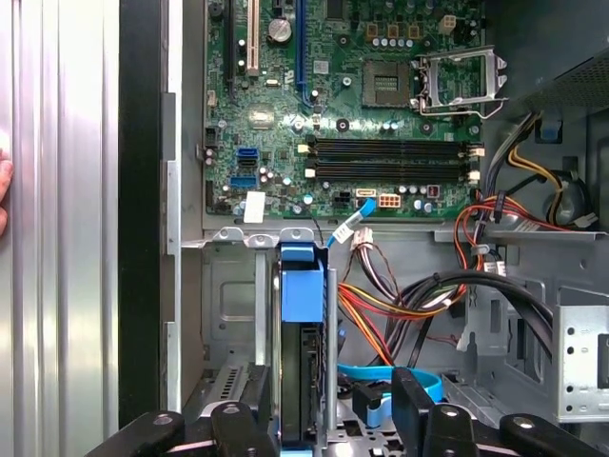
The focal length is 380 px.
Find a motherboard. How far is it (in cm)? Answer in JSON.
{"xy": [318, 121], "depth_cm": 32.9}
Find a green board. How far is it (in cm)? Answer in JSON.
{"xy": [263, 118], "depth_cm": 32.6}
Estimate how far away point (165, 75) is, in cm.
17.4
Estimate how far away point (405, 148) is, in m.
0.328
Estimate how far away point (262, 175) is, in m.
0.324
